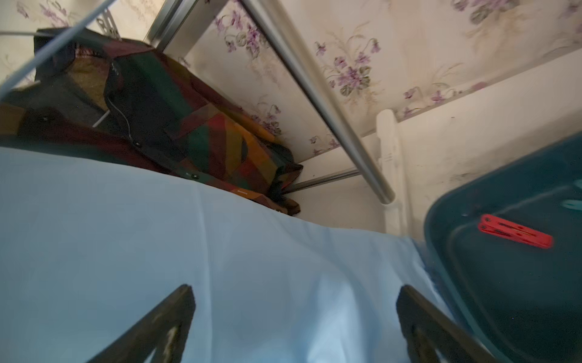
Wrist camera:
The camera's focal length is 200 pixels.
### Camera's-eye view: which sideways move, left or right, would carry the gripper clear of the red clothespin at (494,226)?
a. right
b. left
b.

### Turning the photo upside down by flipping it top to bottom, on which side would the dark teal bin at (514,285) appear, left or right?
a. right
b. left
a.

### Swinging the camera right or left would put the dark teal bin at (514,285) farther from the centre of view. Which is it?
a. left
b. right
a.

